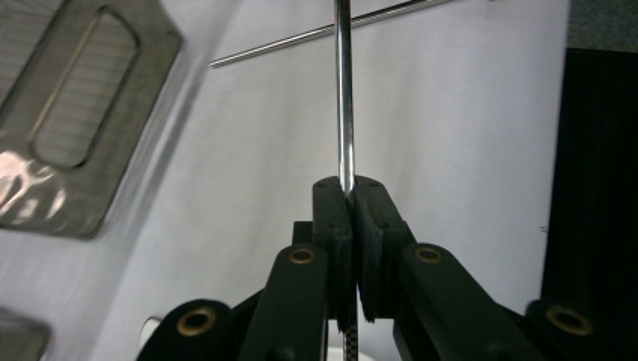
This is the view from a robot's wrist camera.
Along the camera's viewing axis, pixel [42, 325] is 0.178 metres out.
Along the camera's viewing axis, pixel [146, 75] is 0.198 metres out.
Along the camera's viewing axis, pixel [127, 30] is 0.177 metres out.
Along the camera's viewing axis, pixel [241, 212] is 0.185 metres out.
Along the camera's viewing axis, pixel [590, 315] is 0.056 metres out.
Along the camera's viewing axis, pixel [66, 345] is 0.174 metres out.
